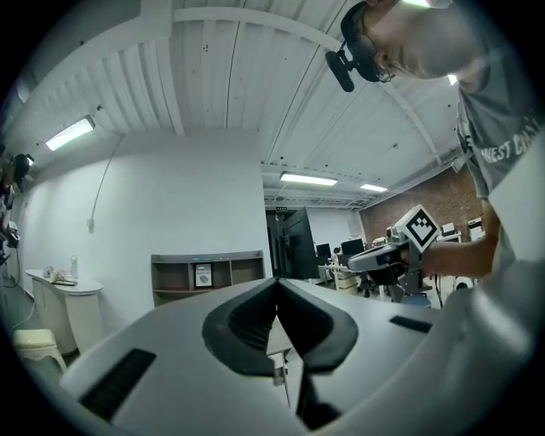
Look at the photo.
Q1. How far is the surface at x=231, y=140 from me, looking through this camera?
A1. Roughly 1411 millimeters.

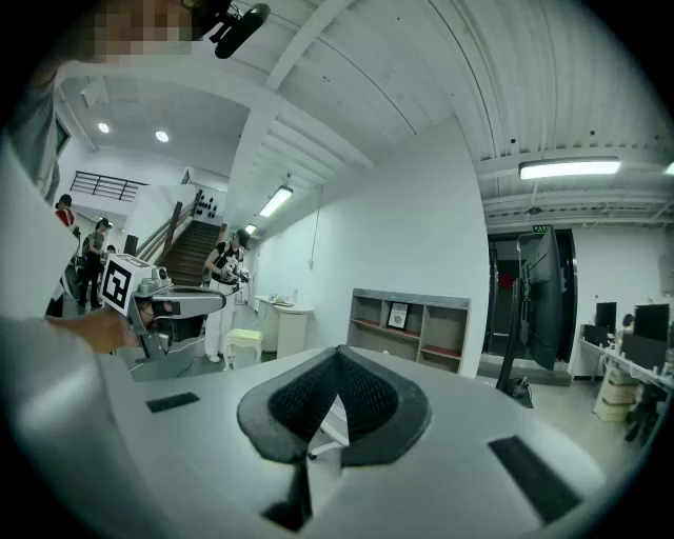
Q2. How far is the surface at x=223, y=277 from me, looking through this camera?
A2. Roughly 1505 millimeters.

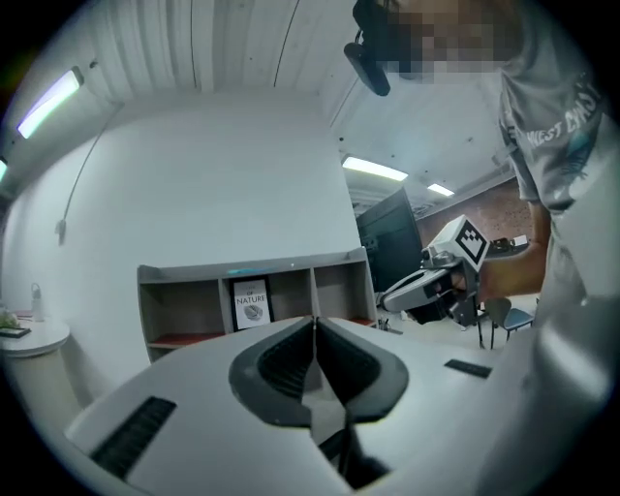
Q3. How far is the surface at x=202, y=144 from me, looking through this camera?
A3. Roughly 587 millimeters.

